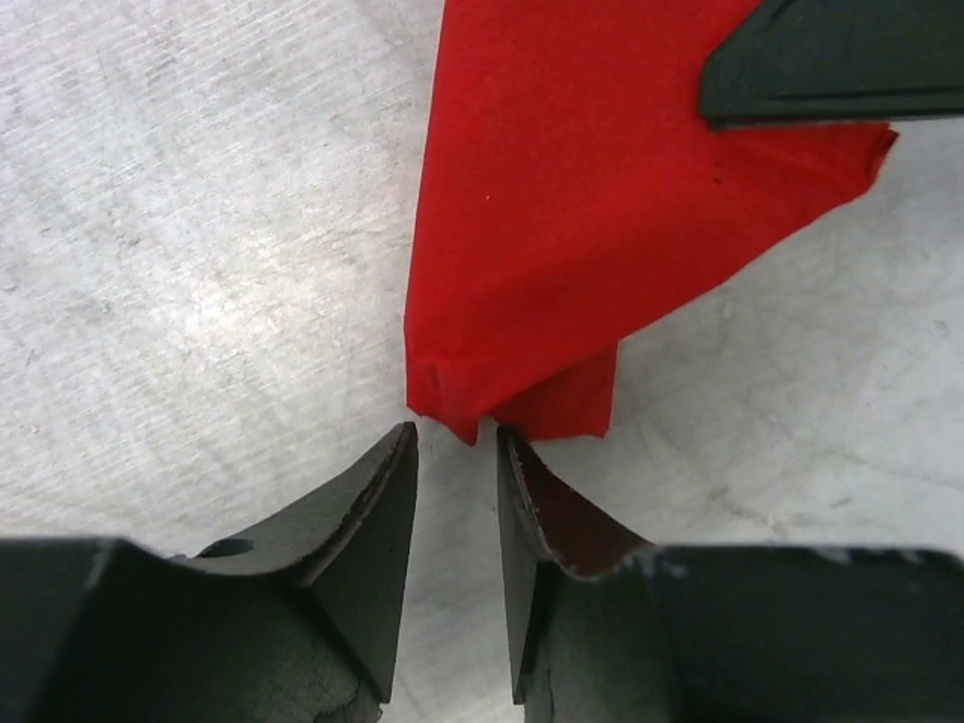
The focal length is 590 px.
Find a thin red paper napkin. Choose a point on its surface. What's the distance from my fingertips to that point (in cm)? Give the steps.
Where the fingertips would meet: pixel (459, 436), depth ≈ 14.9 cm
Thin red paper napkin: pixel (583, 204), depth ≈ 13.8 cm
Forward = object depth - fingertip depth = 13.8 - 14.9 = -1.1 cm
Right of the fingertips ≈ 2.9 cm
Down from the fingertips ≈ -5.5 cm
Distance = sqrt(forward^2 + right^2 + down^2) = sqrt((-1.1)^2 + 2.9^2 + (-5.5)^2) = 6.3 cm
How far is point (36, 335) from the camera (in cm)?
16.0
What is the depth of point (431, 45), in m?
0.15
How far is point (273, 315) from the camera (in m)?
0.16
